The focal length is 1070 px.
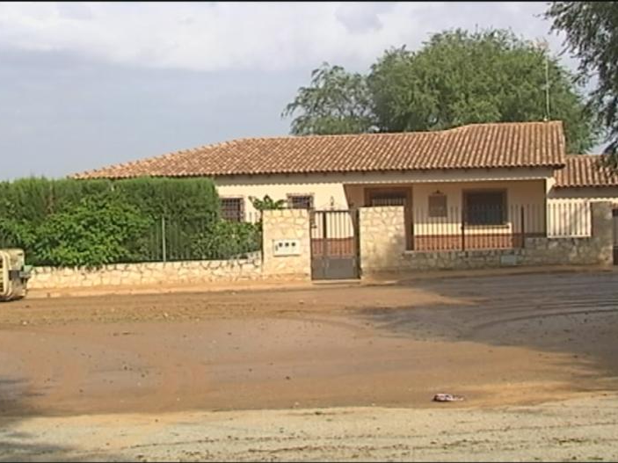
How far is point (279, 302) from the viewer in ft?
86.1

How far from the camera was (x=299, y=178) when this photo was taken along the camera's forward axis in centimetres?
4072

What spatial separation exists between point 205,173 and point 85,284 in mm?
10279

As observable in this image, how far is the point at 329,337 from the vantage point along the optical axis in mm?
19782

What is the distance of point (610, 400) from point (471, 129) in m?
33.5

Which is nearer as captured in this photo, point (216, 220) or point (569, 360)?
point (569, 360)

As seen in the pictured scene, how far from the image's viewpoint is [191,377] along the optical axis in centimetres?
1599

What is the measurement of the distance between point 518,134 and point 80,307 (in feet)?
75.4

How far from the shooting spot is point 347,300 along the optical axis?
26.3m

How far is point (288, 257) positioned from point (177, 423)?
66.0ft

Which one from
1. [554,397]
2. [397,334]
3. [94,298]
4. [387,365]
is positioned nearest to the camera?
[554,397]

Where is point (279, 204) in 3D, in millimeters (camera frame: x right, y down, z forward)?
(-1012, -923, 36060)

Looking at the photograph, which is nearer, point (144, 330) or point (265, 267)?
point (144, 330)

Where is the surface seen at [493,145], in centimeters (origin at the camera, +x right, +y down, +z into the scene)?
(726, -339, 4192)

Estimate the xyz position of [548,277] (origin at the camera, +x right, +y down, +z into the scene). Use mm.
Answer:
(7026, 1338, 31202)

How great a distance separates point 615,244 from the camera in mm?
36522

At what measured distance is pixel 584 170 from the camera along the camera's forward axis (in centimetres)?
4190

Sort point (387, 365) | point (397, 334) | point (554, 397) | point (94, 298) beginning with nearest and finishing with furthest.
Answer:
1. point (554, 397)
2. point (387, 365)
3. point (397, 334)
4. point (94, 298)

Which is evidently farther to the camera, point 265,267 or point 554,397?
point 265,267

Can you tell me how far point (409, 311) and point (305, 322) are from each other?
2647 mm

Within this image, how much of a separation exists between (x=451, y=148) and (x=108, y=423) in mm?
31111

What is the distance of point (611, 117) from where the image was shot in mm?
16807

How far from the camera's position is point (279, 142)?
4550 cm
